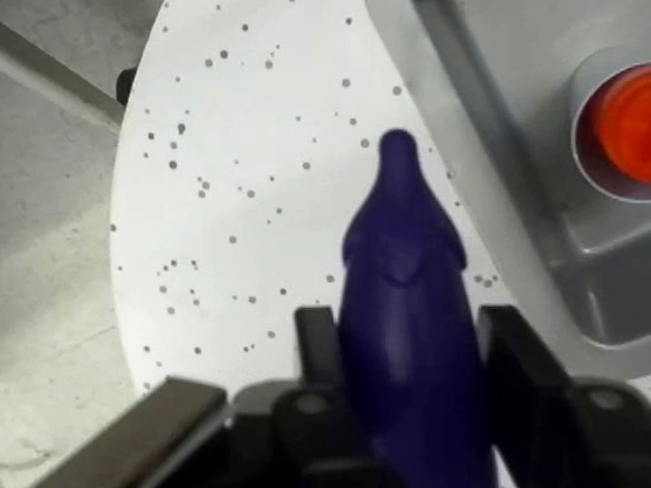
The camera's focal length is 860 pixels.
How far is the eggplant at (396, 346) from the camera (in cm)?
15.1
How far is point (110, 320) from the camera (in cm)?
97.8
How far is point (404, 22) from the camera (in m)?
0.29
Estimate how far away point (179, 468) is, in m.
0.11
